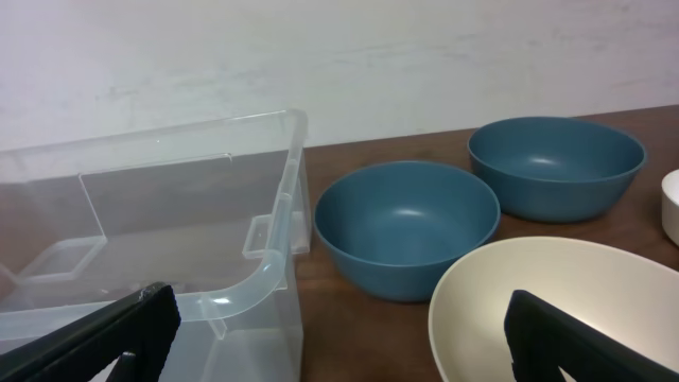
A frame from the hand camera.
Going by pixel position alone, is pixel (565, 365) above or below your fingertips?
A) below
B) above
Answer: A)
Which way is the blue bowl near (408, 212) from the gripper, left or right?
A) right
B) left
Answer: A)
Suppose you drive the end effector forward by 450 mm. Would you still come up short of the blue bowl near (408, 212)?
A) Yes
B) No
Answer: B)
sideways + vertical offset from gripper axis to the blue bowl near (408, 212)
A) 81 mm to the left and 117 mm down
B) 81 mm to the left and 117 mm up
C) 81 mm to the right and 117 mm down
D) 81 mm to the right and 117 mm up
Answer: C)
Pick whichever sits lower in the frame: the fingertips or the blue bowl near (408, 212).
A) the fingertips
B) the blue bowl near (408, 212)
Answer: A)
